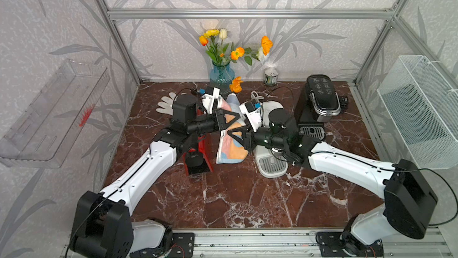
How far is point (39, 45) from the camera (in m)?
0.663
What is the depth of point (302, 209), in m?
0.827
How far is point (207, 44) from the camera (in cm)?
101.2
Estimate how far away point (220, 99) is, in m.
0.739
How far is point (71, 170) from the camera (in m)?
0.791
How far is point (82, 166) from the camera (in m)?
0.846
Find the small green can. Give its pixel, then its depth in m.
(271, 76), 1.180 m
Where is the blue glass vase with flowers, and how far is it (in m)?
(221, 74), 1.068 m
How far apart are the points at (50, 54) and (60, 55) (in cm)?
4.7
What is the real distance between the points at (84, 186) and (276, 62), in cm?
98.6
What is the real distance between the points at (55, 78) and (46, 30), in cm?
14.1
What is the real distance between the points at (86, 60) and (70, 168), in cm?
38.9
